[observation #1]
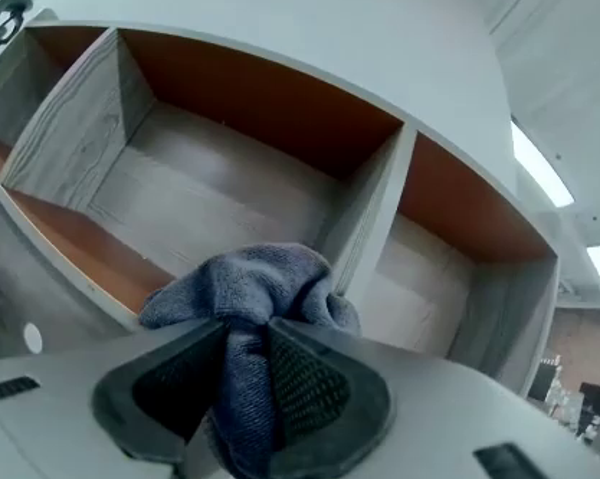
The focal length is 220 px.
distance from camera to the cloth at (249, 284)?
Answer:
I'd say 10.8 cm.
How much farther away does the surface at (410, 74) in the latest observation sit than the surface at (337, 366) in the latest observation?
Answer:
Close to 25.6 cm.
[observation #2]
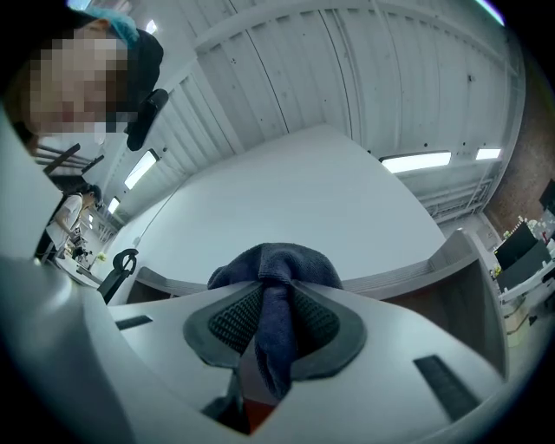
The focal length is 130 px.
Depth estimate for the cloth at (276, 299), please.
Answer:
The depth is 9.5 cm.
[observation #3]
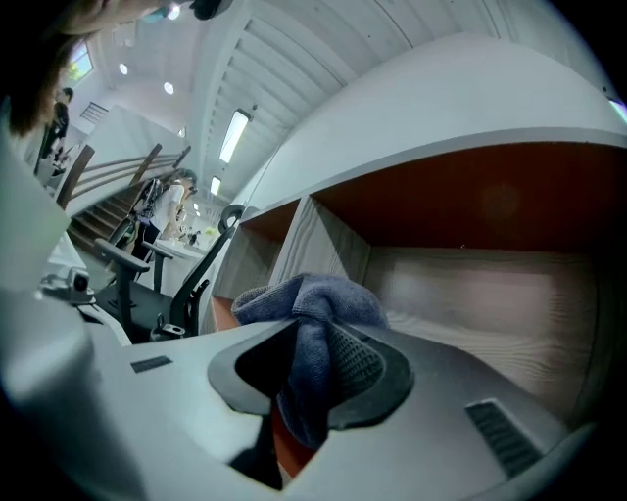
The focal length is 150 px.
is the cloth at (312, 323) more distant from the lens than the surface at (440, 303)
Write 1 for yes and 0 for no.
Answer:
0
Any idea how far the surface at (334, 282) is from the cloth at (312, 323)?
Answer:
approx 3.4 cm
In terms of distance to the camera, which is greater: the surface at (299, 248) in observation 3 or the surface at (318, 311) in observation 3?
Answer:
Farther: the surface at (299, 248) in observation 3
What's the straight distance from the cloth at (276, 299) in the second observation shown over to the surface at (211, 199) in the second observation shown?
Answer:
Around 82.8 cm.
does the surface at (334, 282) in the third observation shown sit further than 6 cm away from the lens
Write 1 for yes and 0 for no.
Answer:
1
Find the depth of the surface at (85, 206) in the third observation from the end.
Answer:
Somewhere near 20.2 cm.
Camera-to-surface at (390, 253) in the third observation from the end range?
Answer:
Around 28.3 cm.
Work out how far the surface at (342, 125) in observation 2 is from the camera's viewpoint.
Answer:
Close to 118.2 cm.
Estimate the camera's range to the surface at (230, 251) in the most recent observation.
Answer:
36.4 cm, roughly.
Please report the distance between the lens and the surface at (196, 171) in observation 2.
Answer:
Looks like 159.3 cm.
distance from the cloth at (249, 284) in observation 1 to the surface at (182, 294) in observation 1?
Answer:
That's roughly 3.9 cm.
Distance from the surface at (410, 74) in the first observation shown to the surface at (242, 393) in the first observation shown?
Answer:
Approximately 50.1 cm.
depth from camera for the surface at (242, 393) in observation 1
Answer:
It's roughly 10.3 cm from the lens.
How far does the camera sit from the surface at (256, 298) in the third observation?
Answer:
I'd say 10.7 cm.
